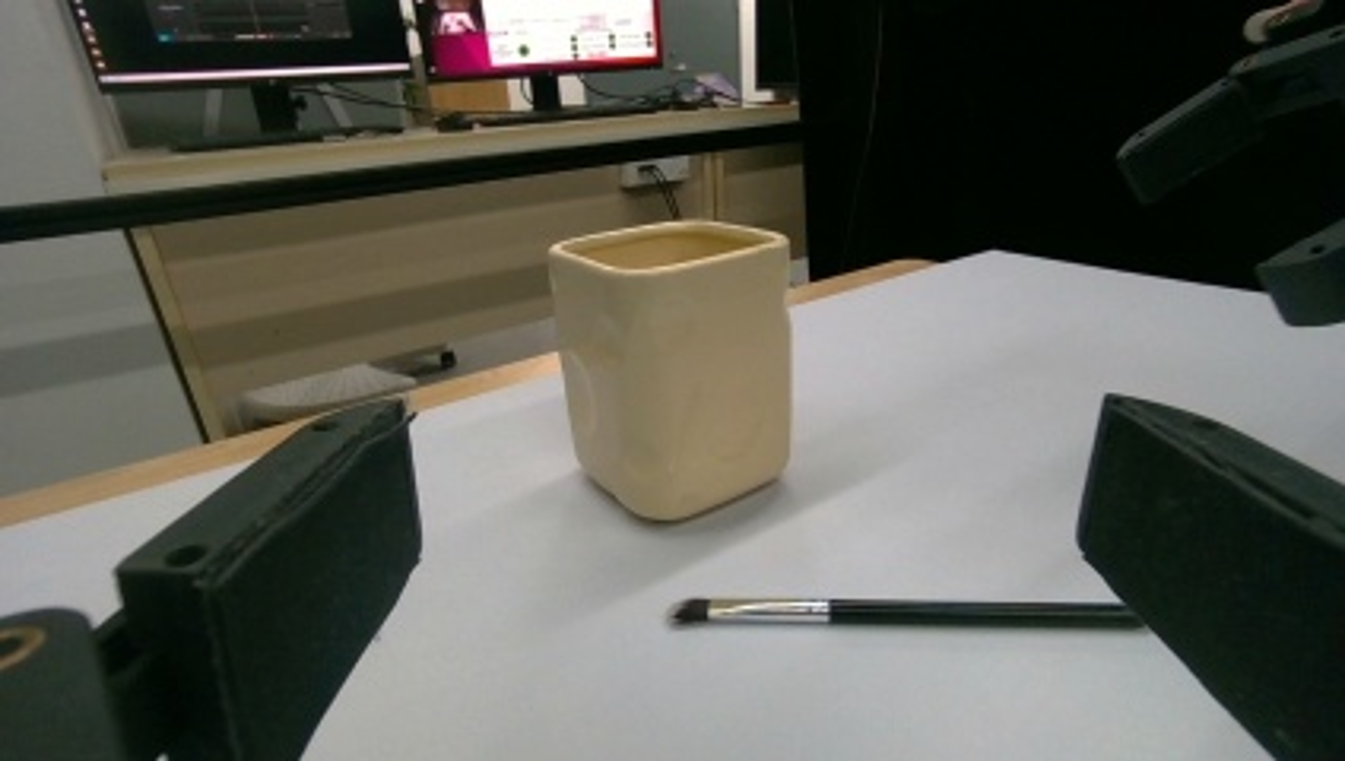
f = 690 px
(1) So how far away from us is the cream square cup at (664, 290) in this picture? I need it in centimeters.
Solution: 24.2 centimeters, roughly.
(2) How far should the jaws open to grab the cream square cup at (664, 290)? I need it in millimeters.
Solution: Probably around 97 millimeters.
